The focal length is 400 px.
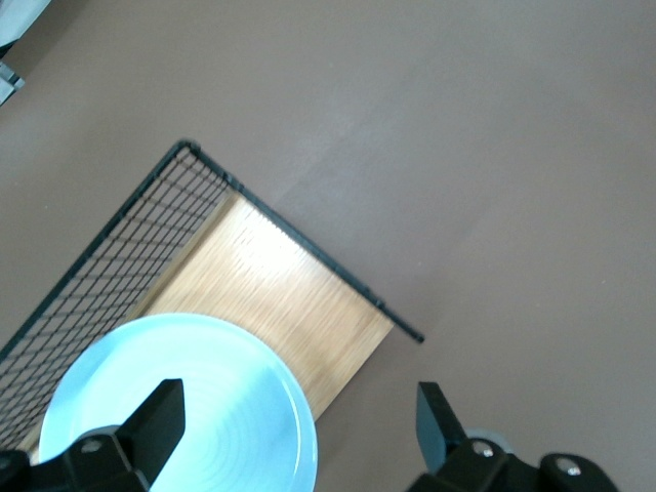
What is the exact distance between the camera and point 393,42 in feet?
1.488

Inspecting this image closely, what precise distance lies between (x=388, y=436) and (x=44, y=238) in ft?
1.489

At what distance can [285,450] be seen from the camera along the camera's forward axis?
0.898 feet

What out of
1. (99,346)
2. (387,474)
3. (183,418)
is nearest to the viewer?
(183,418)

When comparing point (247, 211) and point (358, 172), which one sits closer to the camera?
point (247, 211)

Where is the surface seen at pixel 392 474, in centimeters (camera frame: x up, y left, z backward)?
(-25.2, -6.8, -43.8)

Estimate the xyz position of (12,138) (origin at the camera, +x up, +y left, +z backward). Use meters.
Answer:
(0.127, 0.372, -0.460)

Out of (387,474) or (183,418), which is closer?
(183,418)

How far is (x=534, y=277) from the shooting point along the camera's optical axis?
44.1 centimetres

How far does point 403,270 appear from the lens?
0.445 metres

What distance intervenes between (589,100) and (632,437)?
1.237 feet

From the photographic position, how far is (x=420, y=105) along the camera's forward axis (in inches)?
17.75

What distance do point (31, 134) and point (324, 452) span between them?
49.9 cm

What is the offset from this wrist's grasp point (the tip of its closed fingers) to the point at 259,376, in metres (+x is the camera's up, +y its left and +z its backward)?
(-0.031, 0.039, -0.114)

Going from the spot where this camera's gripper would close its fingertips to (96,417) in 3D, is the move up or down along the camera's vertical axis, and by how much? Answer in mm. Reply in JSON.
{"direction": "down", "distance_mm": 61}

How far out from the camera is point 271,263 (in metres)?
0.287

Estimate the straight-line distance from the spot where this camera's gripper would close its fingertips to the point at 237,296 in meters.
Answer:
0.138

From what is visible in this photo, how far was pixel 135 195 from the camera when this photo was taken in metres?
0.198

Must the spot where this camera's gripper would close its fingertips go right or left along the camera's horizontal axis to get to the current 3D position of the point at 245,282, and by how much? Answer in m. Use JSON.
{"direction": "left", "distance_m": 0.051}

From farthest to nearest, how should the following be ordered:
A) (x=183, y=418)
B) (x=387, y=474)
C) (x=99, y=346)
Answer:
(x=387, y=474) → (x=99, y=346) → (x=183, y=418)

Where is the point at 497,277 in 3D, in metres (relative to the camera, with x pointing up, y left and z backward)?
(-0.033, -0.187, -0.443)

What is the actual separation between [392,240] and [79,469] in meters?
0.378

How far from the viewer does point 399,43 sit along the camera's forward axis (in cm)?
45.4

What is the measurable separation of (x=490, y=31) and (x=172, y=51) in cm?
36.9

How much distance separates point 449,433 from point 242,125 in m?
0.414

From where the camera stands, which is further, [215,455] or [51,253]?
[51,253]

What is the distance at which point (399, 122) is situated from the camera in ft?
1.479
